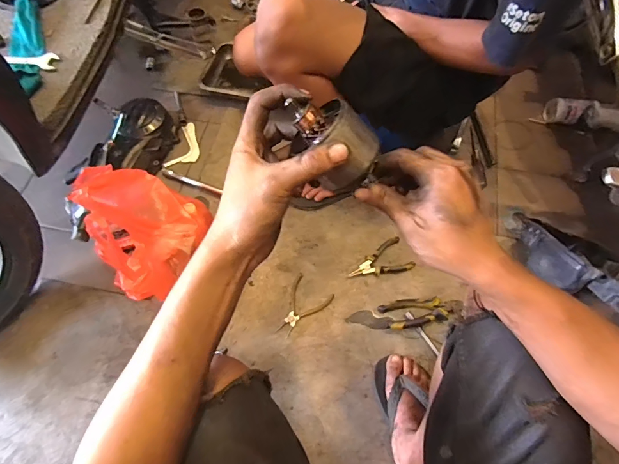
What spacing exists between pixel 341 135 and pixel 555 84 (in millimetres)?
1330

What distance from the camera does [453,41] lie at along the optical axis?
637 mm

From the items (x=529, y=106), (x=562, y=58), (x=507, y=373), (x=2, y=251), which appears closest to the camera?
(x=507, y=373)

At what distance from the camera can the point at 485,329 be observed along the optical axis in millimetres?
365

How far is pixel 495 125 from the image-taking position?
1033 mm

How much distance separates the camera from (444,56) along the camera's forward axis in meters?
0.653

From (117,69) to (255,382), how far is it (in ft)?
3.905

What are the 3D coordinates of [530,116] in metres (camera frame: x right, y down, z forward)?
(0.635, -0.334, 1.055)

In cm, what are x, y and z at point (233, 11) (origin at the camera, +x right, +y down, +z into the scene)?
(-27.2, -78.7, 130.7)

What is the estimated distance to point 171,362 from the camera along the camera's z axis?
292mm

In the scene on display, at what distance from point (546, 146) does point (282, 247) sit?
30.71 inches

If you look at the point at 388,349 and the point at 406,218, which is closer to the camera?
the point at 406,218

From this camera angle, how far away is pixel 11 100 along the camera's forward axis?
24.86 inches

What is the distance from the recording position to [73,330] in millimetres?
828

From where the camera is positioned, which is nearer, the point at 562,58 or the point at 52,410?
the point at 52,410

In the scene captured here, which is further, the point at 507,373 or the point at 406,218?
the point at 507,373

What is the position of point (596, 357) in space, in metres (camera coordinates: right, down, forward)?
(0.229, 0.100, 0.293)

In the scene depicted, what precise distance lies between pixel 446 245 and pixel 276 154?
0.167m

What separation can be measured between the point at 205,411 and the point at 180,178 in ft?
2.397

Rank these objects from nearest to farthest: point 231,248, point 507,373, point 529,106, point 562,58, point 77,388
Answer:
point 231,248, point 507,373, point 77,388, point 529,106, point 562,58

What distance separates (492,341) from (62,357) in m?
0.862

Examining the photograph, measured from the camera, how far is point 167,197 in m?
0.811

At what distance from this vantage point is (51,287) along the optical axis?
0.847 meters
